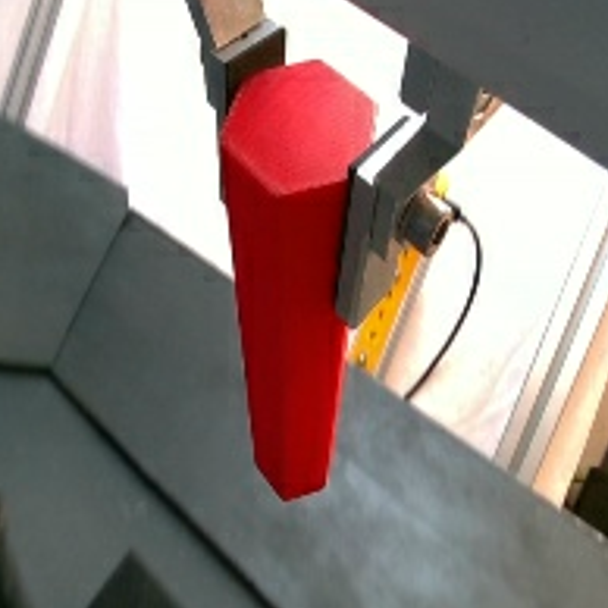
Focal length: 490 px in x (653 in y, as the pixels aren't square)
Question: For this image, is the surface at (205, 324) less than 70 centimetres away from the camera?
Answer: yes

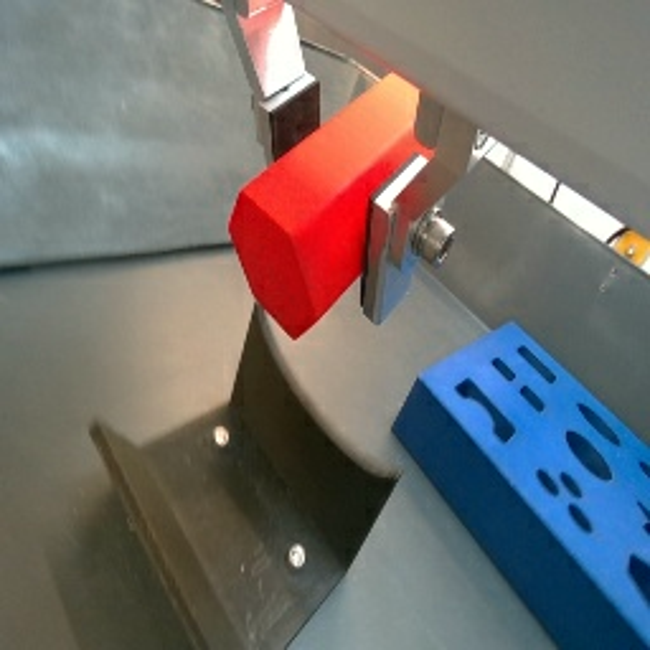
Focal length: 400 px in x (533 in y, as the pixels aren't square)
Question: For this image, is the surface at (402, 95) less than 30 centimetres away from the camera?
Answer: yes

